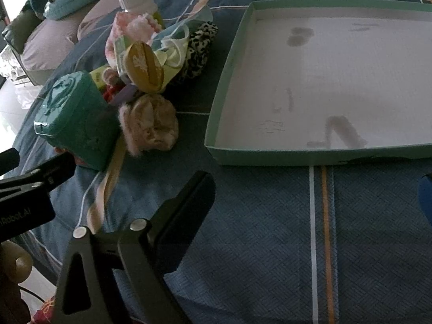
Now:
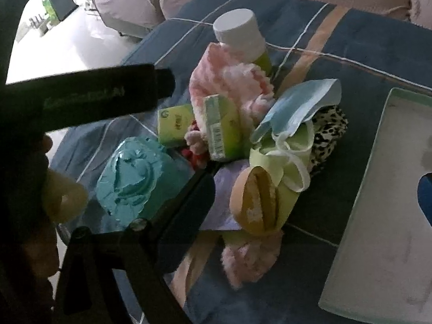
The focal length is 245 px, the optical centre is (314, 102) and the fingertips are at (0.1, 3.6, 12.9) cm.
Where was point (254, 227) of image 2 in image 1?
[140, 75]
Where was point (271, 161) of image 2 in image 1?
[158, 53]
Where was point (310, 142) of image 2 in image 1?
[186, 36]
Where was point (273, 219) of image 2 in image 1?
[159, 81]
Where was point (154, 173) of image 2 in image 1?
[76, 81]
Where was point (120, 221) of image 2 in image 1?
[48, 124]
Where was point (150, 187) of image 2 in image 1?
[72, 89]
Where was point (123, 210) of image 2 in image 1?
[52, 115]
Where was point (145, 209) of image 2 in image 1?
[67, 103]
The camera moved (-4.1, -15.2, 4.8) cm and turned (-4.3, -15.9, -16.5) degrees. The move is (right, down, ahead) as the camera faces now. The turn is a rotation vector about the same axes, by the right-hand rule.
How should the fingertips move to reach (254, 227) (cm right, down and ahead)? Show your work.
Match in image 1: (140, 75)
Lens distortion: too large to triangulate
Estimated depth: about 14.3 cm
Right of the camera: about -3.9 cm
Down from the camera: about 8.3 cm
Offset = (right, down, depth) - fingertips = (-3.9, 8.3, 14.3) - (0.1, 3.6, 12.9) = (-4.0, 4.7, 1.4) cm
Between the fingers? no
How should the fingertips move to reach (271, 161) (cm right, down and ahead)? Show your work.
Match in image 1: (158, 53)
Lens distortion: too large to triangulate
Estimated depth: about 19.6 cm
Right of the camera: about -3.6 cm
Down from the camera: about 4.9 cm
Offset = (right, down, depth) - fingertips = (-3.6, 4.9, 19.6) - (0.1, 3.6, 12.9) = (-3.7, 1.3, 6.7) cm
Between the fingers? no
